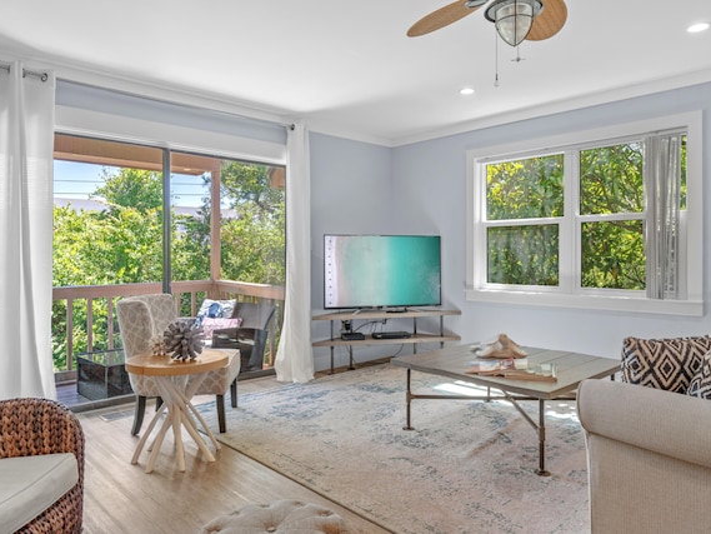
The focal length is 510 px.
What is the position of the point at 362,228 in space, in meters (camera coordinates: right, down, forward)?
(0.09, -0.43, 5.63)

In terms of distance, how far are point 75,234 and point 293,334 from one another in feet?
6.42

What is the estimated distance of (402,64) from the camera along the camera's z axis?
3499mm

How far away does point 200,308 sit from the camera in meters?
4.50

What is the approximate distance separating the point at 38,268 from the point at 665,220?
4.47m

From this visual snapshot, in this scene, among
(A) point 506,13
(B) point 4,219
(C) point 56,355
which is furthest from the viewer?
(C) point 56,355

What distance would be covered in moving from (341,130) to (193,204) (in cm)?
176

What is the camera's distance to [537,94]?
13.6 ft

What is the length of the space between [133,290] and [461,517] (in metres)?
3.11

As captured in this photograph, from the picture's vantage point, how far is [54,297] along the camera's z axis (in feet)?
12.6

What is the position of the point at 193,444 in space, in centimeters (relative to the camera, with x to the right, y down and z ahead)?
(-101, 110, 320)

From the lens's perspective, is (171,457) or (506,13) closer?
(506,13)

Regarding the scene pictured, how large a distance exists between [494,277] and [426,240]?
2.54 feet

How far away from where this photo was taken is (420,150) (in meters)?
5.57

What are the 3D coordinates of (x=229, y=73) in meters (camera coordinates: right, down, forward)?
(-0.91, -1.40, 3.70)

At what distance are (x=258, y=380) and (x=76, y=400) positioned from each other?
4.83 feet

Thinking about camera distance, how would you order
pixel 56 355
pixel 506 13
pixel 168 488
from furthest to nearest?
pixel 56 355 > pixel 168 488 > pixel 506 13

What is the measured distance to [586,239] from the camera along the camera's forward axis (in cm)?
439

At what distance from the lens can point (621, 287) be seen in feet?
13.7

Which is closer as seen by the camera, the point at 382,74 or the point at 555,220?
the point at 382,74

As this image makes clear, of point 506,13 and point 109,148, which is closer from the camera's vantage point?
point 506,13

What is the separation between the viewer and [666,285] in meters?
3.79

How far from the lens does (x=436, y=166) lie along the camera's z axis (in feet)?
17.8
